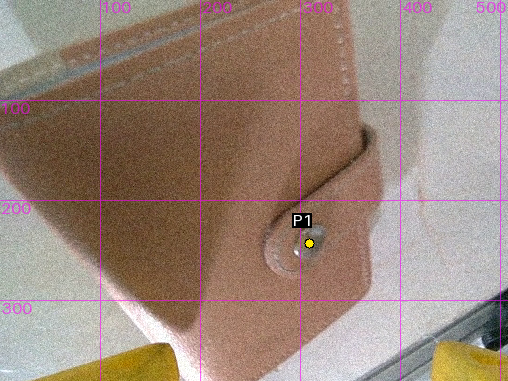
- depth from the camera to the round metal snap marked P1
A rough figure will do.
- 96 mm
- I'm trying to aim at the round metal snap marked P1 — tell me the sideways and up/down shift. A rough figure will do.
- Right: 1 mm / up: 26 mm
